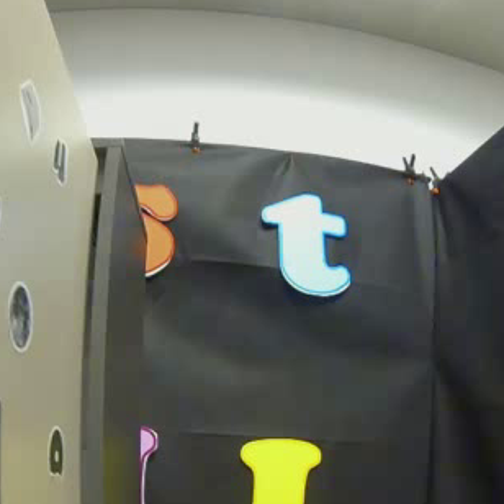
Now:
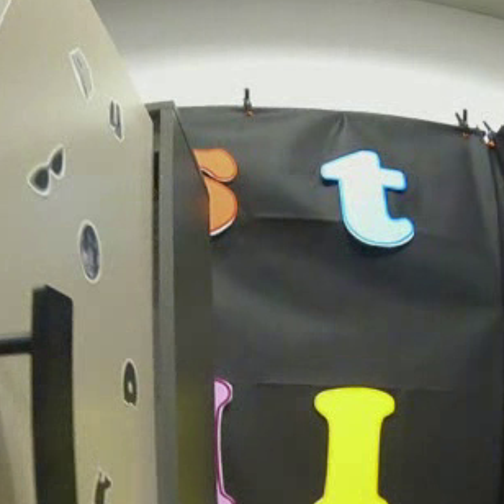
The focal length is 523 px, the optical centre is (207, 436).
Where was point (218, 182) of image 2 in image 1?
[157, 221]
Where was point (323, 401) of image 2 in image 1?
[249, 452]
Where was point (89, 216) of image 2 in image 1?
[22, 274]
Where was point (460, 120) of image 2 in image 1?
[407, 165]
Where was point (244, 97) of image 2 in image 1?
[193, 131]
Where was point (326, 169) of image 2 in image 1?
[267, 212]
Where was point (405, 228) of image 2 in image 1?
[341, 276]
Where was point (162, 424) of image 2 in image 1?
[87, 488]
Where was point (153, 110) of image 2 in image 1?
[99, 147]
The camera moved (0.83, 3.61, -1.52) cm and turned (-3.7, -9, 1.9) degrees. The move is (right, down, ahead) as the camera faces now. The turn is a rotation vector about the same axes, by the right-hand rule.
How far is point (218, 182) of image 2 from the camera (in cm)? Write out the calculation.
Match in image 1: (157, 221)
Lens distortion: too large to triangulate
Depth by eye ≈ 92.1 cm
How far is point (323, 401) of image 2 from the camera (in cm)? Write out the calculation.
Match in image 1: (249, 452)
Lens distortion: too large to triangulate
Depth by eye ≈ 94.5 cm
